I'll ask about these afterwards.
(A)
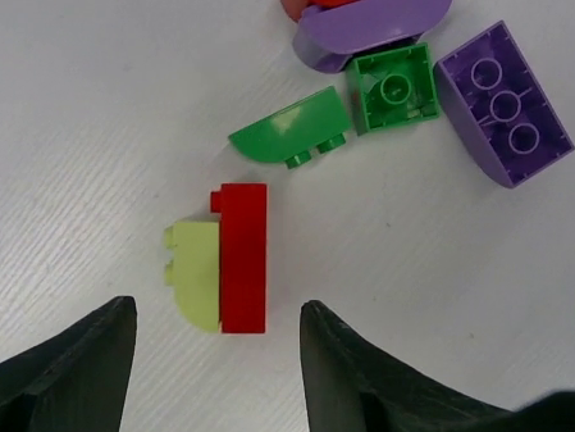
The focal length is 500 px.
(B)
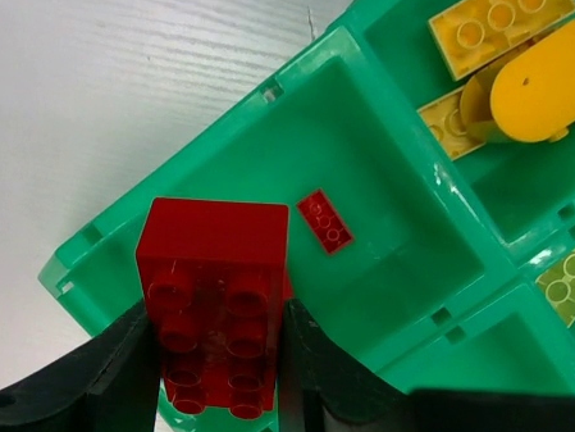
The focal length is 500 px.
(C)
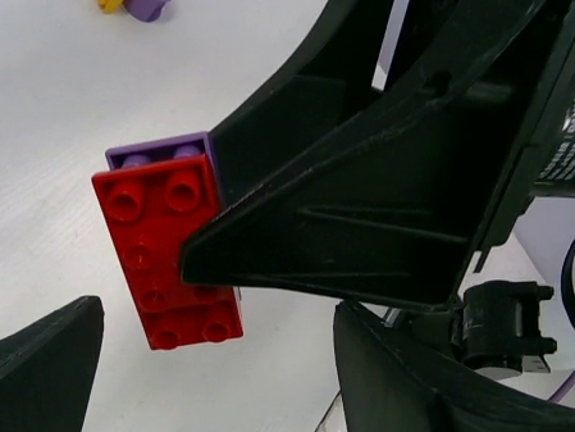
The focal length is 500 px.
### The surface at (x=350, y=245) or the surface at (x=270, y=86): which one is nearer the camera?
The surface at (x=350, y=245)

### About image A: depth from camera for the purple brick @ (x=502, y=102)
Approximately 9.1 inches

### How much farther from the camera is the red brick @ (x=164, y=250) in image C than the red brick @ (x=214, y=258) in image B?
1.7 inches

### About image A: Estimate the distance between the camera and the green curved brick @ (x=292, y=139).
Approximately 8.2 inches

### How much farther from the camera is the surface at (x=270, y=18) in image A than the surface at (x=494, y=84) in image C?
4.0 inches

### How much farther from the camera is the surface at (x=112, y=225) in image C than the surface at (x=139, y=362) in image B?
1.3 inches

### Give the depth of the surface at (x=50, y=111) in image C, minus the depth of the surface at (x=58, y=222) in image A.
5.3 inches

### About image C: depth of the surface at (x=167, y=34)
Approximately 18.0 inches

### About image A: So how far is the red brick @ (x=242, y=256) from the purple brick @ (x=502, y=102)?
Approximately 5.2 inches

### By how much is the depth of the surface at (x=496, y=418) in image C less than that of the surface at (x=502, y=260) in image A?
7.4 inches

